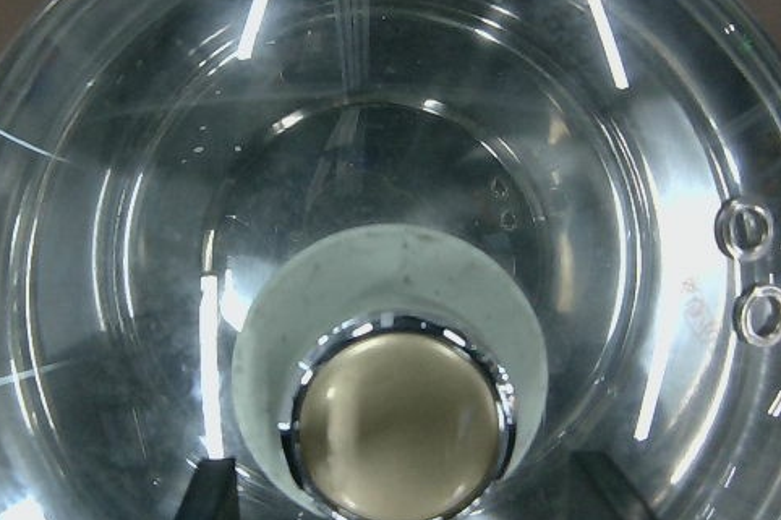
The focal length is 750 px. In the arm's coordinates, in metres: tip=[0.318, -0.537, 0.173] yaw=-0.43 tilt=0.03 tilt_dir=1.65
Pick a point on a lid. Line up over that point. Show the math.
Lid: pixel (639, 287)
Where the gripper would land: (402, 491)
Gap right in the image ≈ 0.081 m
Gap up in the image ≈ 0.029 m
Image right, in the arm's axes = (cos(yaw), sin(yaw)) = (cos(-0.43), sin(-0.43)) = (0.909, -0.417)
Image up, in the arm's axes = (-sin(yaw), cos(yaw)) = (0.417, 0.909)
Move = gap right × image right + gap up × image up = 0.081 × (0.909, -0.417) + 0.029 × (0.417, 0.909) = (0.086, -0.007) m
New position = tip + move = (0.318, -0.537) + (0.086, -0.007) = (0.404, -0.544) m
Length of the move = √(0.086² + (-0.007)²) = 0.086 m
Already lined up (within 0.02 m)? 0.086 ≥ 0.02, so no
